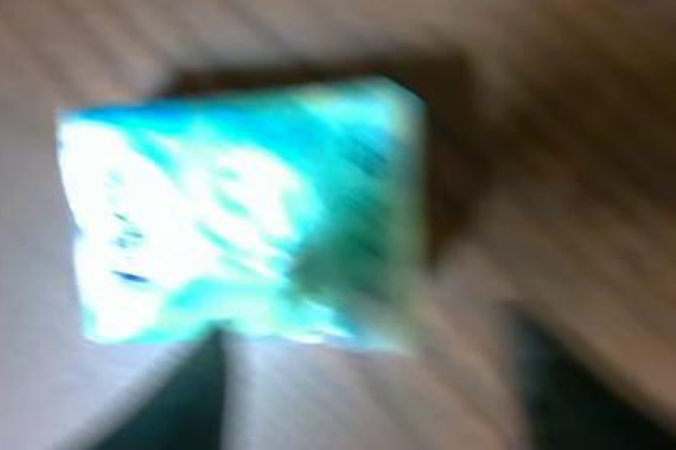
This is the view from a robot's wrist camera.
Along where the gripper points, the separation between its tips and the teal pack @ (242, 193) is 0.7 inches.
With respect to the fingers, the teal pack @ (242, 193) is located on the left.
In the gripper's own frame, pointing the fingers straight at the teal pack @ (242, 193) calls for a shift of 0.9 inches to the left and 0.9 inches up.
